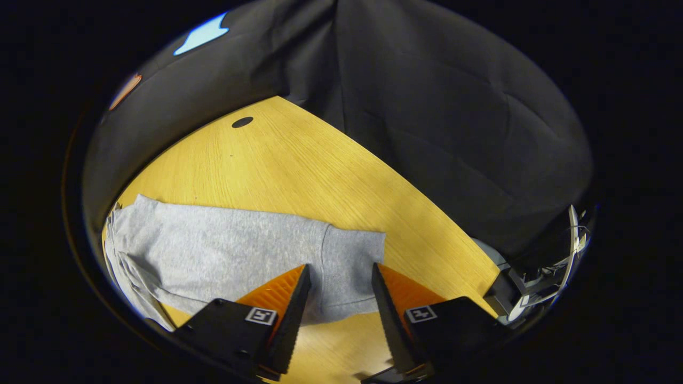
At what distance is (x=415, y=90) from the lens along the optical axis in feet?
1.248

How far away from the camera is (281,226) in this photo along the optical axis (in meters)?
0.164

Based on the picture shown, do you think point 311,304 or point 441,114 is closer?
point 311,304

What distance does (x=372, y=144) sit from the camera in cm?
66.0

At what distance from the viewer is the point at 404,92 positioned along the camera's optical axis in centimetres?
40.9

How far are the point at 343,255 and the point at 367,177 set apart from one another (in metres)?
0.112

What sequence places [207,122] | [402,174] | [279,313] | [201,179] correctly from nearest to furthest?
[279,313] < [201,179] < [207,122] < [402,174]

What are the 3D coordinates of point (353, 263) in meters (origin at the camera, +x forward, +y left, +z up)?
(0.142, -0.010, -0.068)

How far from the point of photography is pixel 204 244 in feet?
0.472

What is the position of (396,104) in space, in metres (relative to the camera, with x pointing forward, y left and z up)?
(0.462, -0.175, 0.337)

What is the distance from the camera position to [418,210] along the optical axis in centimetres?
17.8

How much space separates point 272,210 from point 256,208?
0.073ft

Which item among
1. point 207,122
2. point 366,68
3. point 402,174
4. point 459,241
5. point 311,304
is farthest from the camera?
point 402,174

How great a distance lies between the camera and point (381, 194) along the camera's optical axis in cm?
19.3

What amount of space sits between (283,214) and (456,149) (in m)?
0.528

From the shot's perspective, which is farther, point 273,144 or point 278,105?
point 278,105

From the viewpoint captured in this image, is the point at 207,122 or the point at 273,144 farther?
the point at 207,122

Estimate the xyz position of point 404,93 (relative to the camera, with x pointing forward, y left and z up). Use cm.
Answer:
(41.2, -19.1, 36.0)

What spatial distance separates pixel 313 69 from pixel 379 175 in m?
0.512

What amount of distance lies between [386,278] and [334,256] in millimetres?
53

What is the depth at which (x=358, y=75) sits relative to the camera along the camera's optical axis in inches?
17.73

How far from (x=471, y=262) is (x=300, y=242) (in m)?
0.185

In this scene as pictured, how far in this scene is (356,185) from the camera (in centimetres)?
20.3
